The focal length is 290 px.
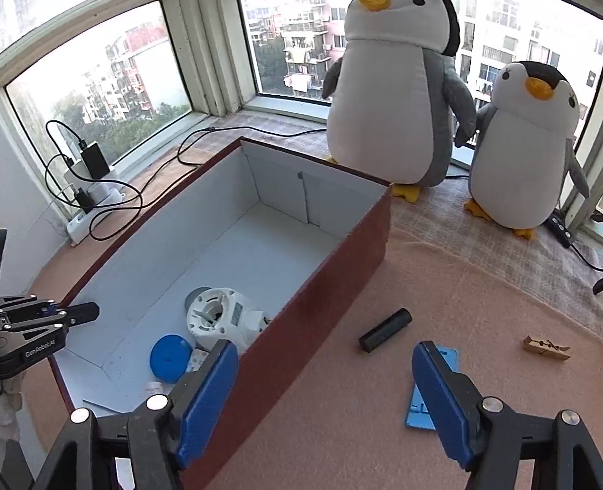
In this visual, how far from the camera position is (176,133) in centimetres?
58.5

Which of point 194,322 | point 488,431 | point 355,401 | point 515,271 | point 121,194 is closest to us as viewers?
point 488,431

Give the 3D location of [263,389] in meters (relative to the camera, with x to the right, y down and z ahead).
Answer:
(-0.029, 0.105, 0.194)

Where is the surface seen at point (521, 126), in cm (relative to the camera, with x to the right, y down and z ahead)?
(22.8, -13.3, 22.7)

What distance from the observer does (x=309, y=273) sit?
31.2cm

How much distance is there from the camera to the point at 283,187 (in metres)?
0.339

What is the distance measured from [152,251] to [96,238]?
0.690 feet

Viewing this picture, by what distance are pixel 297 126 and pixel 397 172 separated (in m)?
0.261

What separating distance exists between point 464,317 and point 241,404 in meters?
0.221

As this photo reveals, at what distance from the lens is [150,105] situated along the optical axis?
538 mm

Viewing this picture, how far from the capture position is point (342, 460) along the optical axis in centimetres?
18.9

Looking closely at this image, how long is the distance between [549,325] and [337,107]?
1.218 ft

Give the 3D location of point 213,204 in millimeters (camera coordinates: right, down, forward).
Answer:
(-104, -48, 334)

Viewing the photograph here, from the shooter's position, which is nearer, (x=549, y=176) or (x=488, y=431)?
(x=488, y=431)

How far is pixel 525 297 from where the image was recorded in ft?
0.817

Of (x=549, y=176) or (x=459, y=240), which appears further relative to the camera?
(x=459, y=240)

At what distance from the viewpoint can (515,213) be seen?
285 millimetres

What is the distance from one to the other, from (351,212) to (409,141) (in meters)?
0.125

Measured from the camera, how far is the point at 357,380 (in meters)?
0.232

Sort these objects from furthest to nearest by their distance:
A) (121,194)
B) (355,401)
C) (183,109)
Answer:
(183,109), (121,194), (355,401)

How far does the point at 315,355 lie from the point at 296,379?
29 millimetres

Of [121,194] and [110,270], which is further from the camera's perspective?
[121,194]

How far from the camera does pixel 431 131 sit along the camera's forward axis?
0.305 meters
